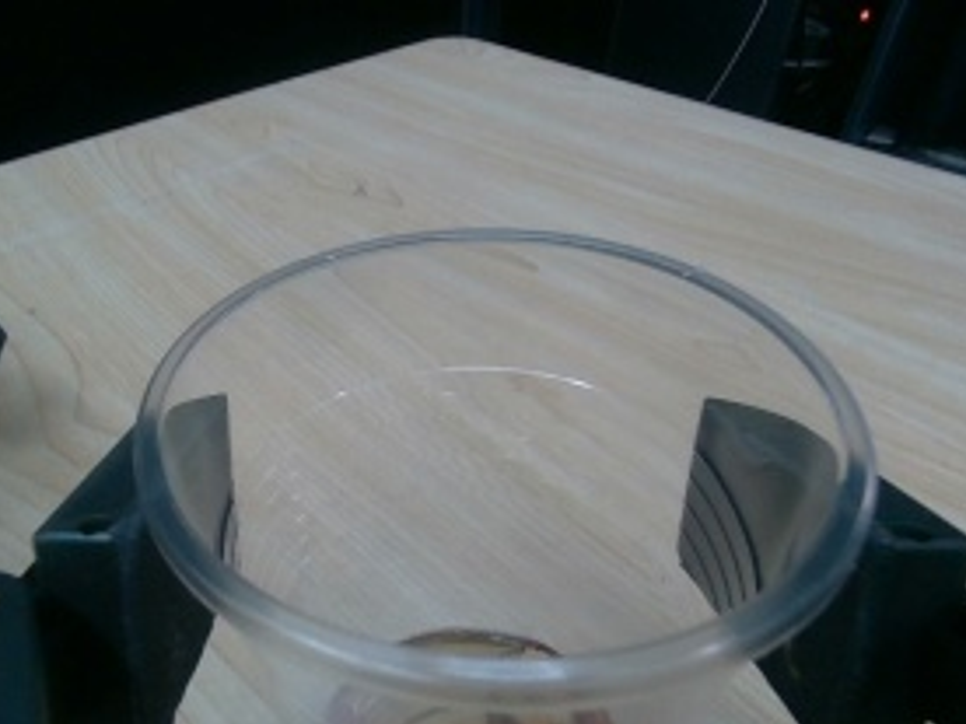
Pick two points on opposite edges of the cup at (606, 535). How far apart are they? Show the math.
True size: about 6.3 cm
Edges: (152, 535), (862, 535)
Size in pixels = 862 - 152 = 710 px
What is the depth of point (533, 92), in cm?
42.1
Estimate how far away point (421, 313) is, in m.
0.122
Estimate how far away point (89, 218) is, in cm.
31.5
